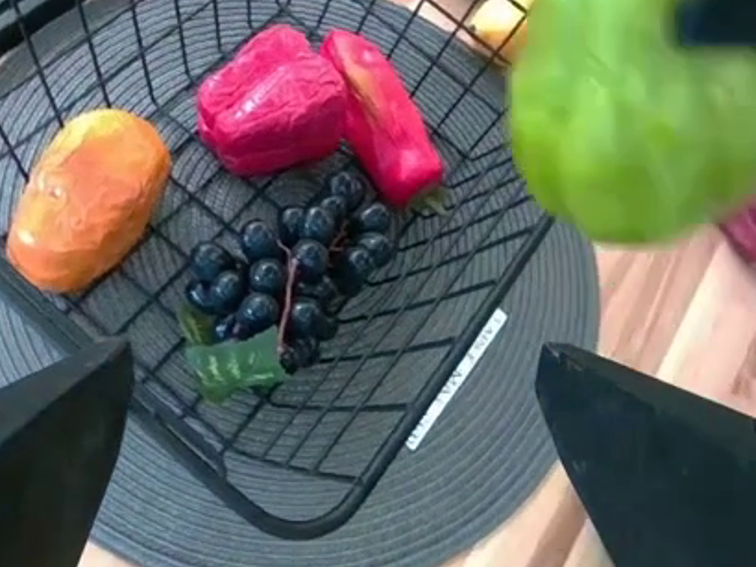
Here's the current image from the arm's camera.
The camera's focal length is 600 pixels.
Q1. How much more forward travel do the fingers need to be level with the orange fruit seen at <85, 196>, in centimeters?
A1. 15.2 centimeters

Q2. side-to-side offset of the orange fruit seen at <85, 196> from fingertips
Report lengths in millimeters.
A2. 99 millimeters left

